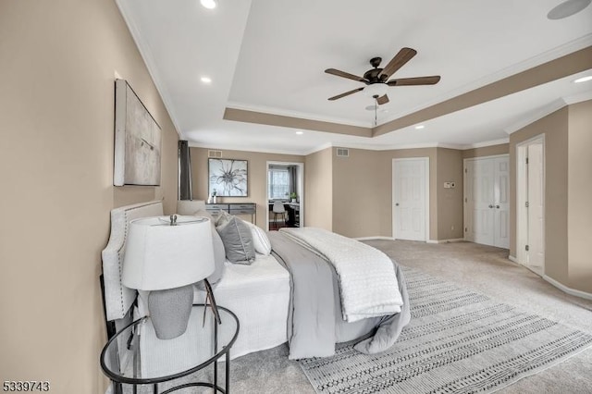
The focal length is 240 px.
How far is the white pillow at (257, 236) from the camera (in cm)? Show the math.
Edge pixels: (243, 220), (269, 254)
Actual size ≈ 37.8 cm
Size in pixels = sqrt((269 - 243)^2 + (254 - 220)^2) = 43 px
Depth = focal length * actual size / size in pixels = 240 * 37.8 / 43 = 211.0 cm
